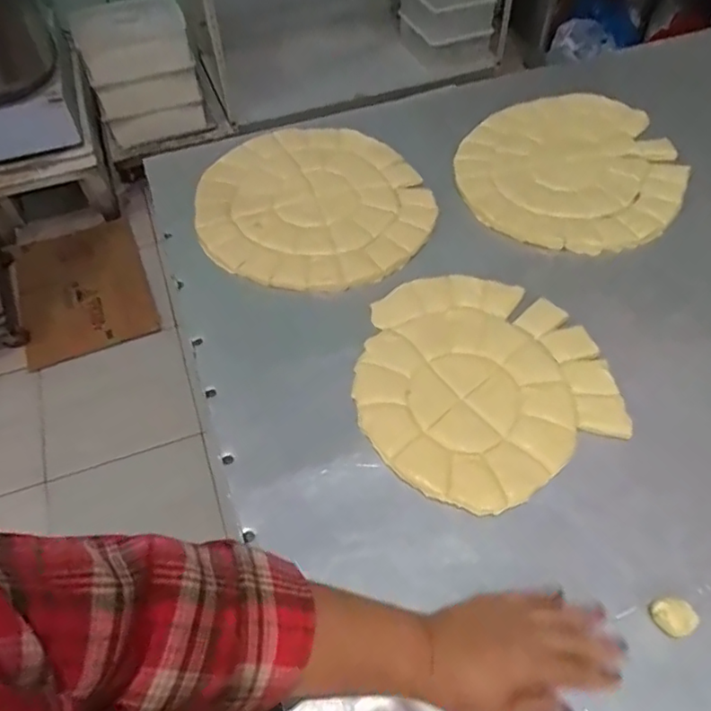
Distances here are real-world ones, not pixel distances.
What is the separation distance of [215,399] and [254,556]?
0.906 ft

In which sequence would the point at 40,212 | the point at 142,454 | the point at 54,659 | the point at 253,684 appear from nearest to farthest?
the point at 54,659 < the point at 253,684 < the point at 142,454 < the point at 40,212

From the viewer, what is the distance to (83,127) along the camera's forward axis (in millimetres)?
2063

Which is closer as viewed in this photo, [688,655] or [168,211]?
[688,655]

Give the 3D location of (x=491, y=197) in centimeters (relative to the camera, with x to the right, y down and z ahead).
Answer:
(18.6, -21.7, 81.2)

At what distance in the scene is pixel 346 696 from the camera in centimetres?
45.3

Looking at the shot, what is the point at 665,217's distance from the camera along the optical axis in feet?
2.561

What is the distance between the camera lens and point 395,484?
556mm

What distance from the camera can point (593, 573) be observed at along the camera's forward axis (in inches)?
20.10

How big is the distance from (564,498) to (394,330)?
25.0 cm

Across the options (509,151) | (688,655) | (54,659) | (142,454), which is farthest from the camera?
(142,454)

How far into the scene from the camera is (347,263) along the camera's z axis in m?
0.742

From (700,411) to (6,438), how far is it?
1.815 m

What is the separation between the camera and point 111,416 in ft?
5.552

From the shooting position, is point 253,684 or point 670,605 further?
point 670,605

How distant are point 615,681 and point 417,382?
30.6 centimetres

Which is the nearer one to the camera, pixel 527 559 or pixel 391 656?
pixel 391 656

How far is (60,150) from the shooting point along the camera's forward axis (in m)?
2.111

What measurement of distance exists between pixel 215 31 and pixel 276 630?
2.506 meters

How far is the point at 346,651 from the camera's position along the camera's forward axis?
1.321 ft

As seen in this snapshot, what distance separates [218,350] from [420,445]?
258 millimetres

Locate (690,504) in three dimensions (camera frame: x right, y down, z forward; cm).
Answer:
(30.5, 13.6, 53.9)

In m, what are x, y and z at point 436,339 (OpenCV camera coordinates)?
(0.090, -0.017, 0.654)
